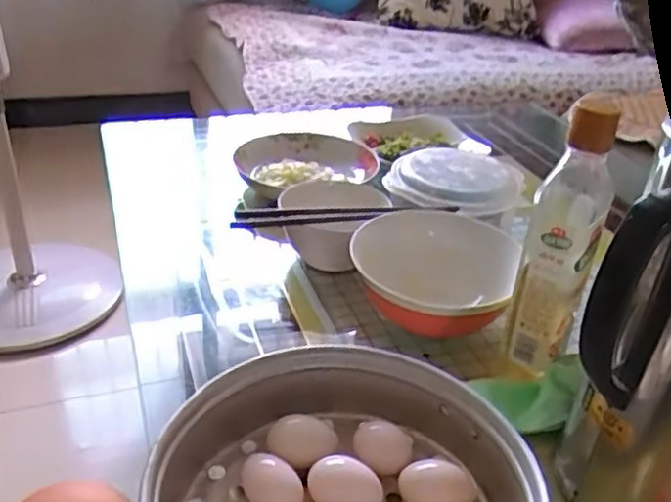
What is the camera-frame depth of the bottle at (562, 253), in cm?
54.0
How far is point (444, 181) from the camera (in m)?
0.78
